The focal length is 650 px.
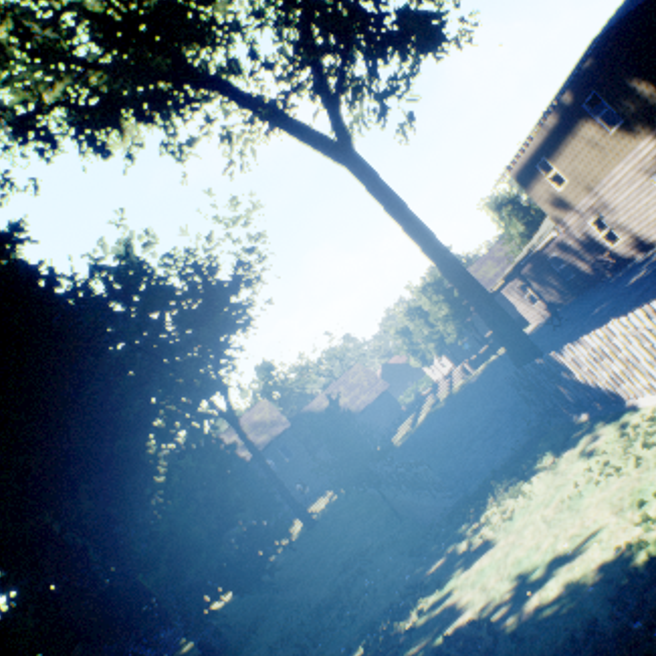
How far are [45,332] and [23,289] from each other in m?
1.71

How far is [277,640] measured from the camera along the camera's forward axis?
19.9 metres

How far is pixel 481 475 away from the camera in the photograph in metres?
13.5

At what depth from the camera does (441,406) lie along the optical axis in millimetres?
40240

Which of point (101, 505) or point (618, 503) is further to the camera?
point (101, 505)

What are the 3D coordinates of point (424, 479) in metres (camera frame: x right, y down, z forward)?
(2.24, 3.47, 14.53)

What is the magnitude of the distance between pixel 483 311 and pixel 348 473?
7.28 metres

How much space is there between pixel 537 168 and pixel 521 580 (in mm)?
25232

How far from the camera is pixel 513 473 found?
11.5m

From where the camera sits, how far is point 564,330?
25.1 metres

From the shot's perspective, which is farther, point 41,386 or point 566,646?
point 41,386

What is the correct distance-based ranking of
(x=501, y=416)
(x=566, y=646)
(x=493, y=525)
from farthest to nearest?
1. (x=501, y=416)
2. (x=493, y=525)
3. (x=566, y=646)

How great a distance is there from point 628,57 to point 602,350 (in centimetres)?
1627

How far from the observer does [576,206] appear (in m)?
28.5

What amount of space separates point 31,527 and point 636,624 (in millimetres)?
22212

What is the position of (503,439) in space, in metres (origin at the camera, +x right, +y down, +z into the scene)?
(4.23, 2.67, 15.13)

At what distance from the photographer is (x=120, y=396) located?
25566 mm

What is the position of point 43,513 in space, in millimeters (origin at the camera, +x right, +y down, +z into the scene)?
(-9481, 6269, 22270)

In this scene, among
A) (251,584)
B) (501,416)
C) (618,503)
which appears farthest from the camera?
(251,584)

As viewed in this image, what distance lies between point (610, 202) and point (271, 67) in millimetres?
15058

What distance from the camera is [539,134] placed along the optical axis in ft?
89.8

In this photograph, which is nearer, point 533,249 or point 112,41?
point 112,41

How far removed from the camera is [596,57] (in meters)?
22.2
